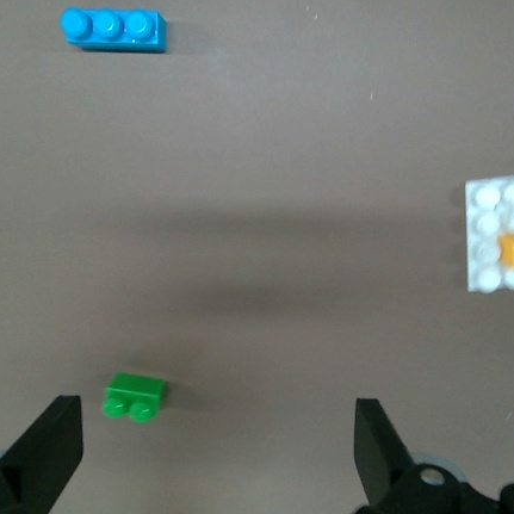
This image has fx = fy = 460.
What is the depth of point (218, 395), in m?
0.58
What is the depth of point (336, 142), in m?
0.51
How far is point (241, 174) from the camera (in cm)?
52.2
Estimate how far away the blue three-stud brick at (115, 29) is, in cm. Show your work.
True size ~ 9.9 cm
Edge pixels: (62, 28), (164, 31)
Size in pixels = sqrt((164 - 62)**2 + (31 - 28)**2) = 102 px
Depth = focal length * true size / size in pixels = 460 * 9.9 / 102 = 44.6 cm
